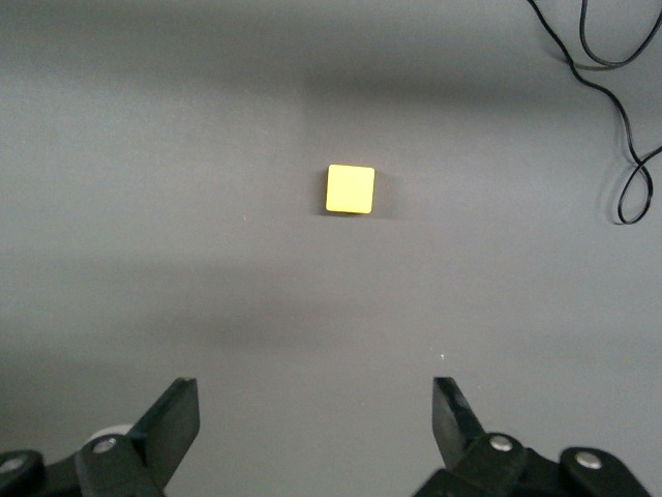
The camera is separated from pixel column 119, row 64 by 46.9 centimeters.
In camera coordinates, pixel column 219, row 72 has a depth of 46.8 centimeters.
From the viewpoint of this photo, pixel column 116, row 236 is 50.5 centimeters away.
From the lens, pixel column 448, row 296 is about 50.9 centimeters away.
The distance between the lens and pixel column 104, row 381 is 54.0 centimeters.
